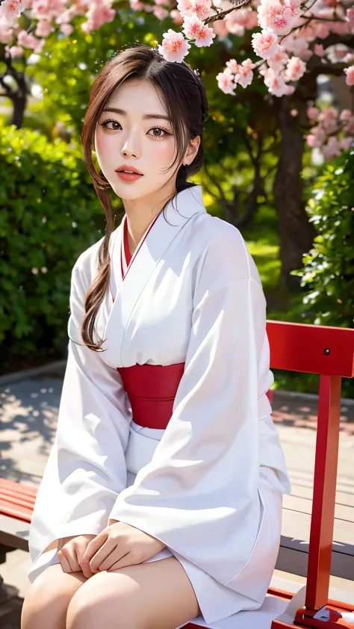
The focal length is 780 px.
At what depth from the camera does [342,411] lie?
204 inches

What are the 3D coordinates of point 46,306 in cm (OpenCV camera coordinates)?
(-108, -6, 644)

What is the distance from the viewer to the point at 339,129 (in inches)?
292

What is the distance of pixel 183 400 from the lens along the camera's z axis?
1881mm

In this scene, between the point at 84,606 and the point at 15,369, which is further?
the point at 15,369

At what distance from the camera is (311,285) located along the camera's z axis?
560 cm

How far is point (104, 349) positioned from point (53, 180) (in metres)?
4.58

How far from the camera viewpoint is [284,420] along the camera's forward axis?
490cm

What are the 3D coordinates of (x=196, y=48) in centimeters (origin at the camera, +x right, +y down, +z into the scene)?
(18, -244, 716)

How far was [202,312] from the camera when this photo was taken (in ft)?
6.22

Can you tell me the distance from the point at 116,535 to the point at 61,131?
10.9 m

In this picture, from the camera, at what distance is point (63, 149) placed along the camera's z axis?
23.7ft

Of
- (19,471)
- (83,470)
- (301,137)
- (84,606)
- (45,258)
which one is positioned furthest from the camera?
(301,137)

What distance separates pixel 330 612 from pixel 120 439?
690 mm

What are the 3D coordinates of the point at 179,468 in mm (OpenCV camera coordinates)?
(6, 360, 1825)

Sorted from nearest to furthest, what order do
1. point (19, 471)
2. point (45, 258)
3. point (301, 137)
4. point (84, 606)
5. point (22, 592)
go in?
point (84, 606) → point (22, 592) → point (19, 471) → point (45, 258) → point (301, 137)

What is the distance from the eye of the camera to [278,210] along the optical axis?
7840mm

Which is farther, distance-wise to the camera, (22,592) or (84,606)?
(22,592)

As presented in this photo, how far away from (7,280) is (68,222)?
73cm

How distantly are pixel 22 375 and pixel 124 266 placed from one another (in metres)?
4.17

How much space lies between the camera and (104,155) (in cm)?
203

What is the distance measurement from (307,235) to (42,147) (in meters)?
2.74
